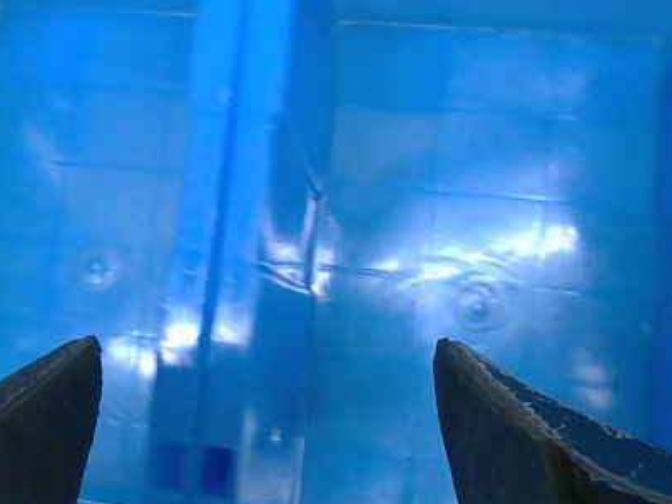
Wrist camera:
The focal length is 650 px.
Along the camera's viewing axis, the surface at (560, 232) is 24.9 cm out.
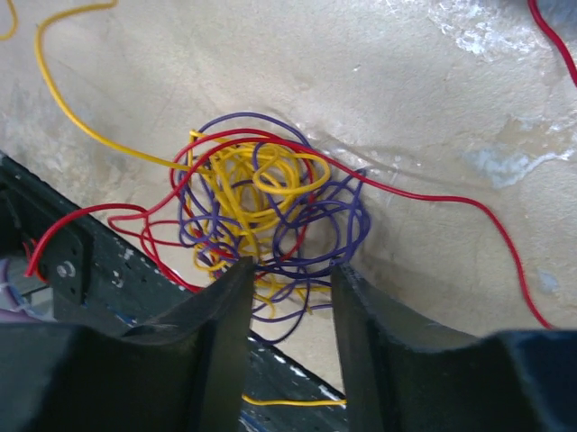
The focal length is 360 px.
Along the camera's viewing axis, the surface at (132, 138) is 22.1 cm out.
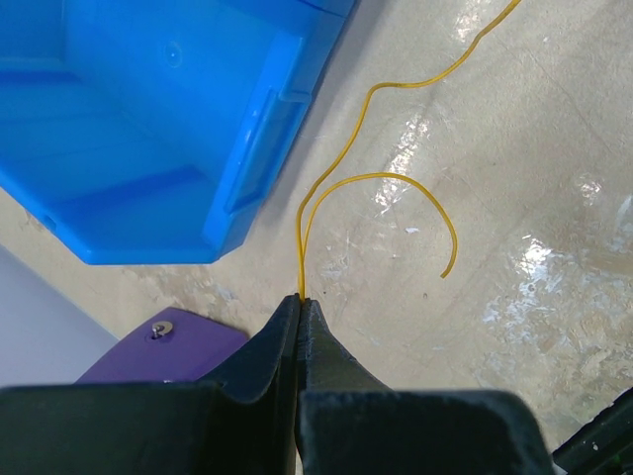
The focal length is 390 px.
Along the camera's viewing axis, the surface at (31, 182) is 20.6 cm out.
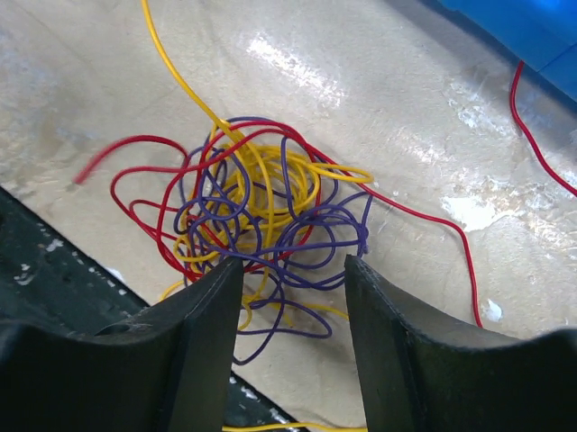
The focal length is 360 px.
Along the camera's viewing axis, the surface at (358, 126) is 17.3 cm out.
